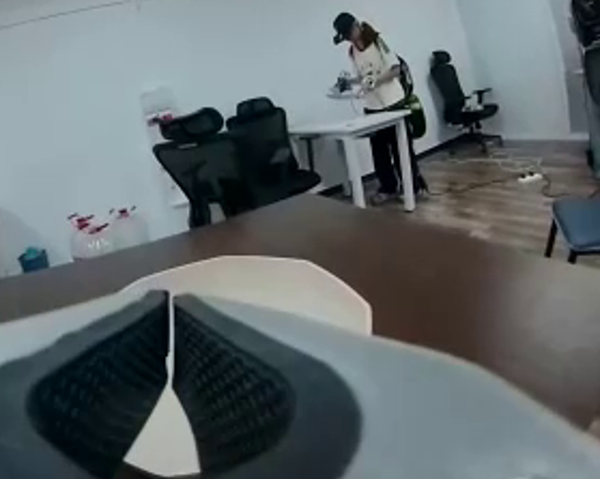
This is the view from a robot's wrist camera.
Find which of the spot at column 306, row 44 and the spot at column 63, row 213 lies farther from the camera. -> The farther one is the spot at column 306, row 44.
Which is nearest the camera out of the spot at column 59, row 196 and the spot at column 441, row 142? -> The spot at column 59, row 196 is the nearer one.
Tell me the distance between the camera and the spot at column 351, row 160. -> Approximately 2.56 m.
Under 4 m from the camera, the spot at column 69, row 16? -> Yes
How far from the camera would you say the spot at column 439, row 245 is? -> About 0.65 m.
